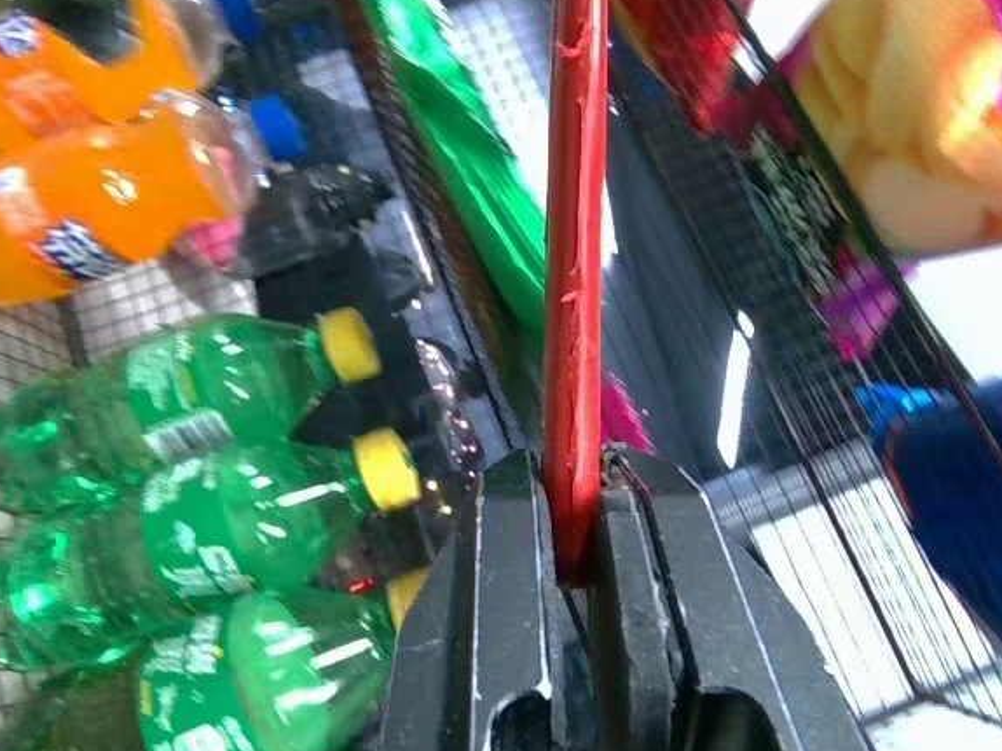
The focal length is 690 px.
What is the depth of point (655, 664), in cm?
6.3
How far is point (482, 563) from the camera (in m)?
0.072
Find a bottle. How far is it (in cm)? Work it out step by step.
Pixel: (233, 521)
Edge pixels: (11, 615), (408, 458)
Apparent span = √((408 - 11)² + (615 - 458)²) = 427 px
True span ≈ 16.2 cm
Depth = focal length · true span / apparent span = 690 · 16.2 / 427 = 26.2 cm
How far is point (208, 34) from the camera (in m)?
0.362
